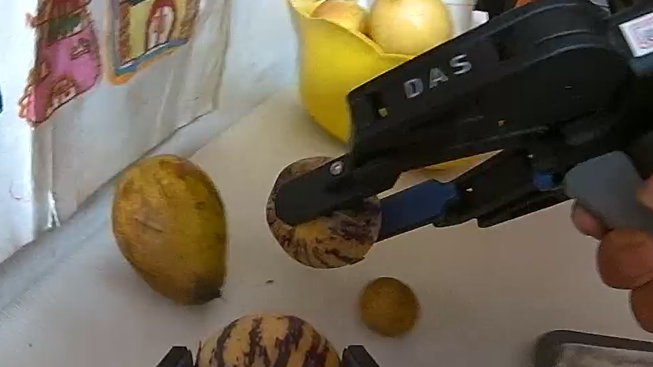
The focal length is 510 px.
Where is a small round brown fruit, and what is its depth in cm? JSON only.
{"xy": [389, 306], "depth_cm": 22.3}
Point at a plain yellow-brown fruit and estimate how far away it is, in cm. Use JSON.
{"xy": [171, 228], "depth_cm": 20.2}
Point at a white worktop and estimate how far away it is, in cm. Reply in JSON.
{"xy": [479, 269], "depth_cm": 29.3}
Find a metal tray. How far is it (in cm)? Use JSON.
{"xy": [594, 357], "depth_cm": 23.2}
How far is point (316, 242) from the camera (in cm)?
20.4
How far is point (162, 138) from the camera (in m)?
0.276
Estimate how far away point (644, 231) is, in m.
0.139
